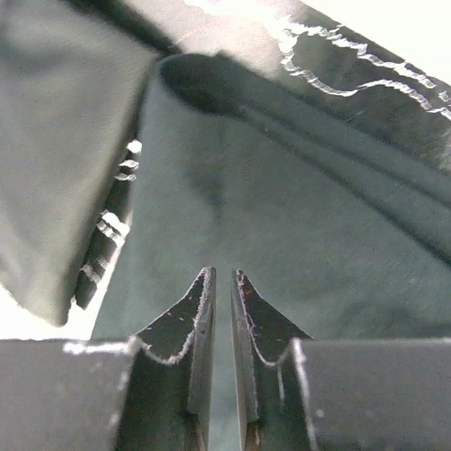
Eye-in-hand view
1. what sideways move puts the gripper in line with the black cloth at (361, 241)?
right 2.2 in
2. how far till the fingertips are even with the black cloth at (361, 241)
0.4 in
